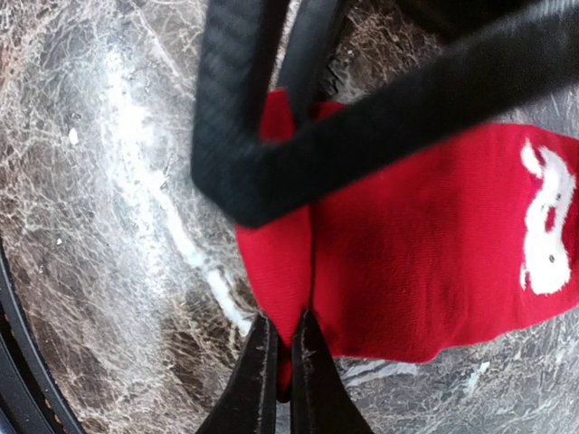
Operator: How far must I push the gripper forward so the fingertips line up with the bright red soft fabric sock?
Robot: 2.5 cm
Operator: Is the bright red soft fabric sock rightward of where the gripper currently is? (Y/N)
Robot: Y
